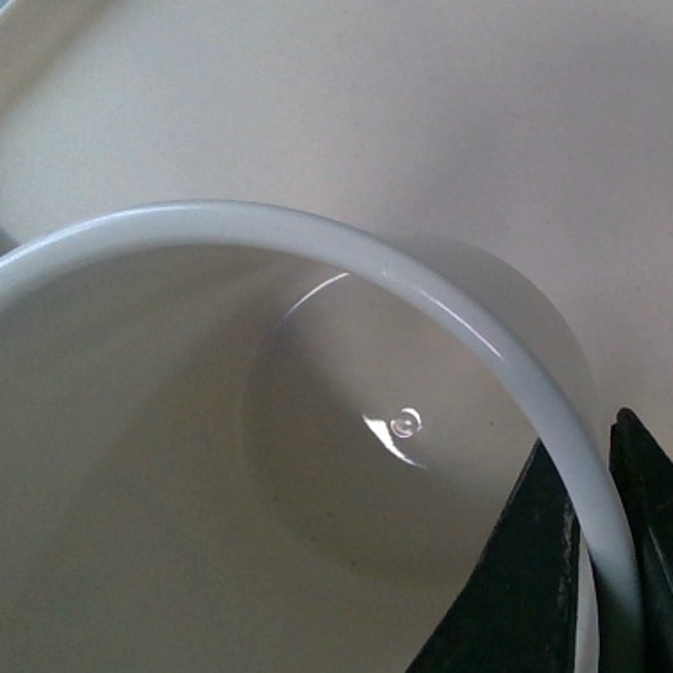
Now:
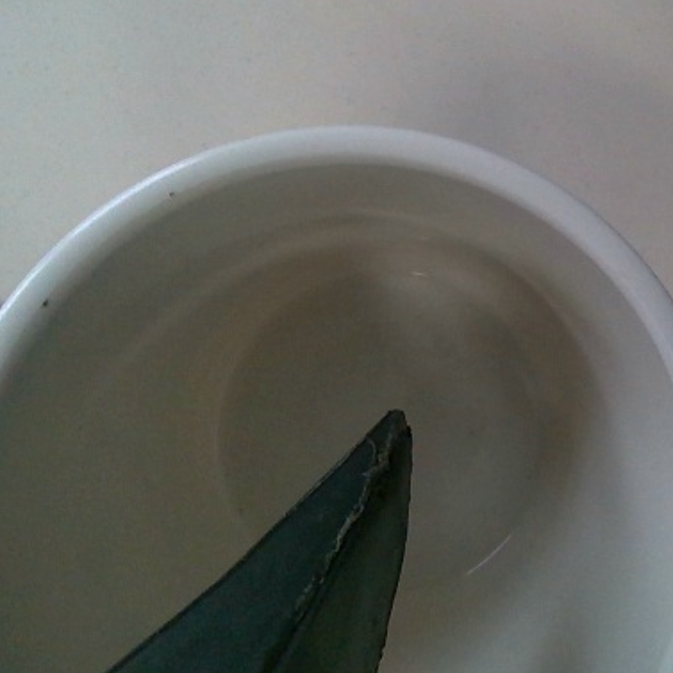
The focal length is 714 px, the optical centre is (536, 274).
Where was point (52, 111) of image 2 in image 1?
[131, 178]
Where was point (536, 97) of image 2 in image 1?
[513, 91]
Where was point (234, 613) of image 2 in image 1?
on the gripper
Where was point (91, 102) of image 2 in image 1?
[158, 165]
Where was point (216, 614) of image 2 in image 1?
on the gripper
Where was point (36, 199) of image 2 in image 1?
hidden
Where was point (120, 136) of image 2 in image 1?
[184, 188]
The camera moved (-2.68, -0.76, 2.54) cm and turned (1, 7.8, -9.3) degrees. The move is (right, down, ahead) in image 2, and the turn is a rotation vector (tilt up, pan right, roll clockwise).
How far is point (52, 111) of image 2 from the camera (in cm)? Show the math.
Match in image 1: (131, 178)
Lens distortion: small
Corrected for the turn = (131, 178) rotated by (-1, -7.8, 9.3) degrees = (16, 104)
Parallax in x = 16 - 52 = -36 px
Pixels from centre = 16 - 536 = -520 px
Depth = (focal length * move right - pixels from centre * move ahead) / parallax = (714 * (-2.68) - (-520) * 2.54) / (-36) = (-1913.52 - (-1320.8)) / (-36) = -592.72 / (-36) = 16.5 cm
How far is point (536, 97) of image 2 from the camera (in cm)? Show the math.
Match in image 1: (513, 91)
Lens distortion: small
Corrected for the turn = (513, 91) rotated by (-1, -7.8, 9.3) degrees = (445, 93)
Parallax in x = 445 - 536 = -91 px
Pixels from centre = 445 - 536 = -91 px
Depth = (focal length * move right - pixels from centre * move ahead) / parallax = (714 * (-2.68) - (-91) * 2.54) / (-91) = (-1913.52 - (-231.14)) / (-91) = -1682.38 / (-91) = 18.5 cm
